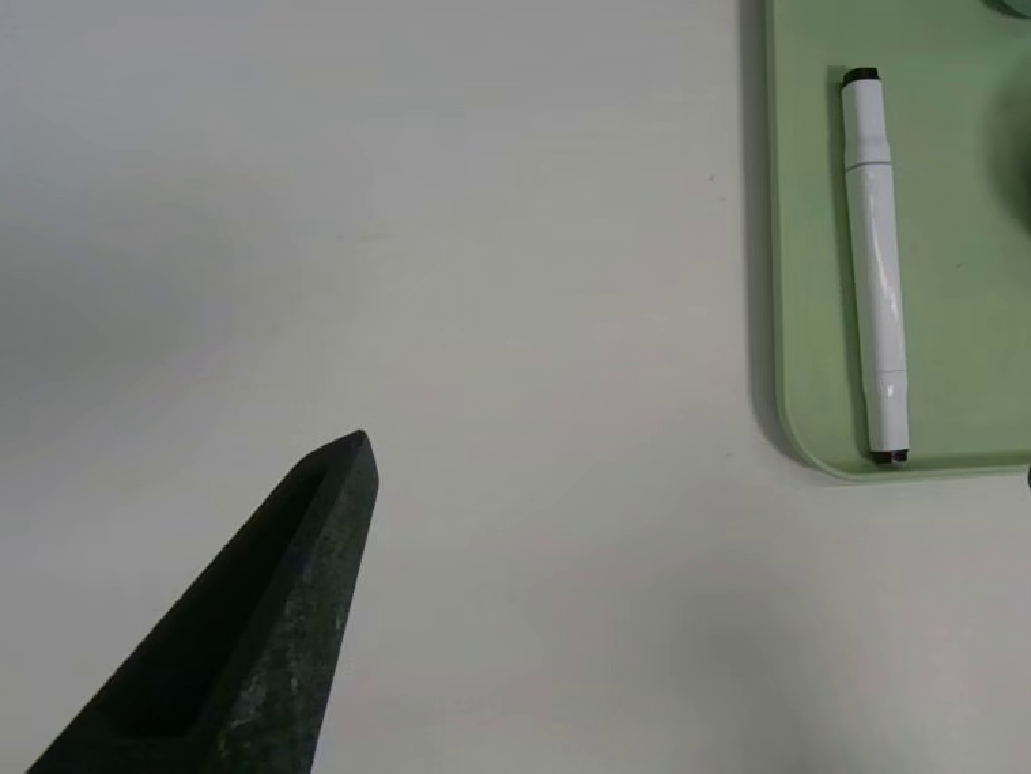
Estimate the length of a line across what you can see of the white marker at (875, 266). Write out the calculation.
Physical span ≈ 15.5 cm
Edge pixels: (861, 68), (889, 463)
Span in pixels = √((889 − 861)² + (463 − 68)²) = 396 px
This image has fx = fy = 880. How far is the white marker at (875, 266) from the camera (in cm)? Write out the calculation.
Depth = focal length × physical span / span in pixels = 880 × 15.5 / 396 = 34.4 cm
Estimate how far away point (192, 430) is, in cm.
29.9
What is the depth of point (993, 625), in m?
0.385
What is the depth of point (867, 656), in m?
0.369
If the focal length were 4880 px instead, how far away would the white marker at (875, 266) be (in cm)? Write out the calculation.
Depth = focal length × physical span / span in pixels = 4880 × 15.5 / 396 = 191.0 cm
